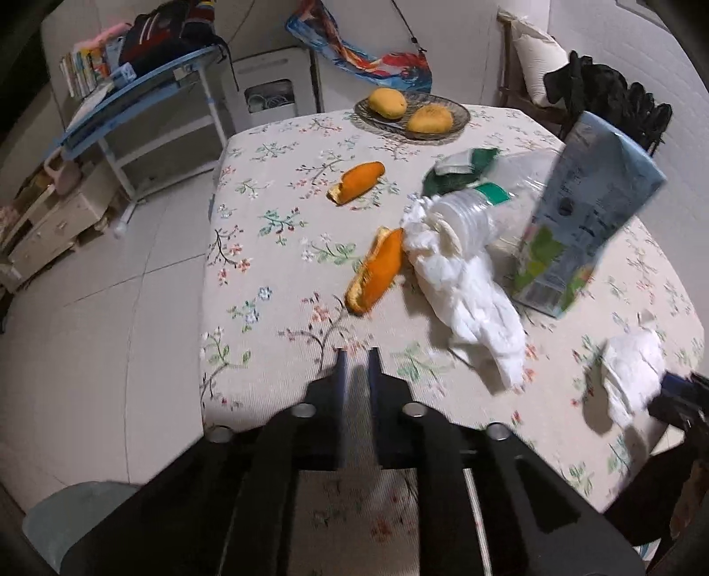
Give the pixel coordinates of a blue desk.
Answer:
(133, 102)

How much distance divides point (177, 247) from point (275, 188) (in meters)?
0.814

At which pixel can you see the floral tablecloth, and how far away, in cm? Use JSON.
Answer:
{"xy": [275, 248], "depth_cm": 19.1}

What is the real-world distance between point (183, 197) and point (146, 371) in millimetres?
781

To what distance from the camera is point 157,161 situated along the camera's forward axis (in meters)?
1.060

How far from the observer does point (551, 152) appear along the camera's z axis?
0.565 ft

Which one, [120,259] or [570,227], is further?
[120,259]

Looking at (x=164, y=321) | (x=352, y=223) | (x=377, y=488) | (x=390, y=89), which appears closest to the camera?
(x=377, y=488)

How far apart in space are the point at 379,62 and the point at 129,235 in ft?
4.190

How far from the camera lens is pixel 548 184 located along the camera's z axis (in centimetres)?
11.1

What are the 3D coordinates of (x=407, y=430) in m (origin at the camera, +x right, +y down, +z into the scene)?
(0.017, 0.043, 0.073)

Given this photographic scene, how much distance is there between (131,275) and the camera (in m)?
0.770

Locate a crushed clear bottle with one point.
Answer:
(479,213)

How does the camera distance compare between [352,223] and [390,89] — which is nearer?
[352,223]

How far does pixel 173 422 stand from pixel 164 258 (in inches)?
22.52

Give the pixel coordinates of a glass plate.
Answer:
(412,129)

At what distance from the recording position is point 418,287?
0.169m

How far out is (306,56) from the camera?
0.762 m

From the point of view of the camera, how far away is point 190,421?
1.684 feet

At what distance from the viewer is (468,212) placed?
146mm

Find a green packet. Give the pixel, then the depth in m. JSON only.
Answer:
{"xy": [461, 171], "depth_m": 0.184}

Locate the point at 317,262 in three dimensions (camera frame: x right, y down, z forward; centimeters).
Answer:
(-2.4, -1.7, 18.3)

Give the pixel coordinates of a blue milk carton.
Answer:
(585, 222)
